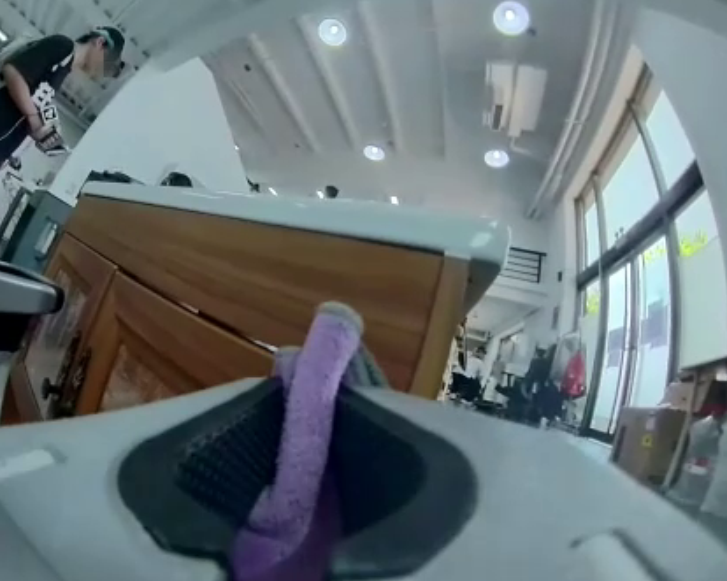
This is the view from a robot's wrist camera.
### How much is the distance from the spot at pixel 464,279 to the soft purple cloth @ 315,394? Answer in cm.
~9 centimetres.

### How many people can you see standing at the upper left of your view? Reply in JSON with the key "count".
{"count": 1}

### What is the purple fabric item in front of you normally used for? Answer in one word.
Cleaning

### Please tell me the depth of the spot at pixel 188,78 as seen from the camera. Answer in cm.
~257 centimetres.

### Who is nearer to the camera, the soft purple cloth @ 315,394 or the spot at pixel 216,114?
The soft purple cloth @ 315,394.

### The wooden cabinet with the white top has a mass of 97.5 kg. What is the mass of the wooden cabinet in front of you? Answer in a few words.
97.5 kg

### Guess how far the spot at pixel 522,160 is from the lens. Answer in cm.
~557 centimetres.

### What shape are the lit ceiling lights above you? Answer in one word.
Round

